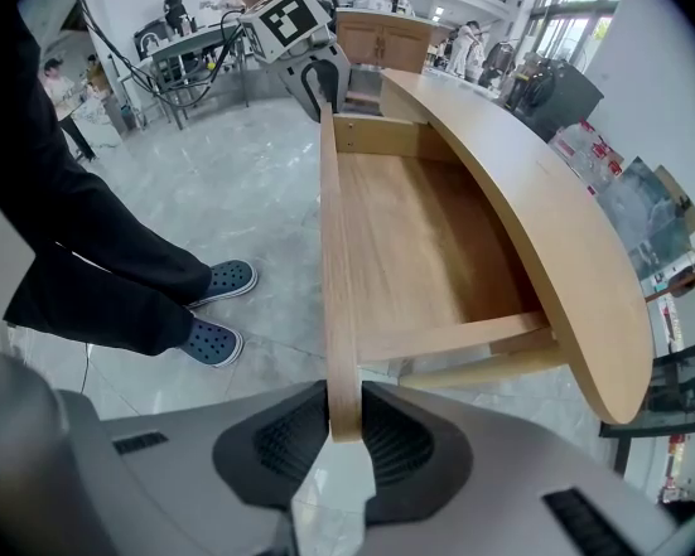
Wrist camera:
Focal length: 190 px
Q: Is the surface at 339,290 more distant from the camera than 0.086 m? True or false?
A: true
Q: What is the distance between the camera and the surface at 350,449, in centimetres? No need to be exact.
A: 39
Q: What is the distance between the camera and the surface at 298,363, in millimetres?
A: 476
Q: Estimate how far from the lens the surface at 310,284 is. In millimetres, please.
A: 582
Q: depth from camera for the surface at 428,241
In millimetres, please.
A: 210
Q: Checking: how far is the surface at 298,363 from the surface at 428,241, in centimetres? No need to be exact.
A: 44
